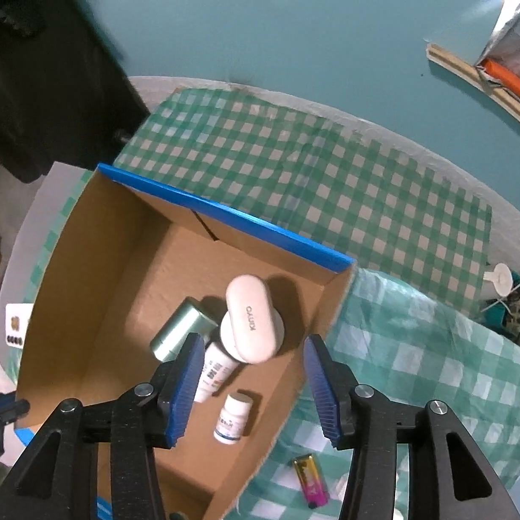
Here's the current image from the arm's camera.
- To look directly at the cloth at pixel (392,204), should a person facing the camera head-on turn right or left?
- left
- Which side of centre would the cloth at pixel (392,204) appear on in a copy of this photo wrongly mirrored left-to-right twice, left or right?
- right
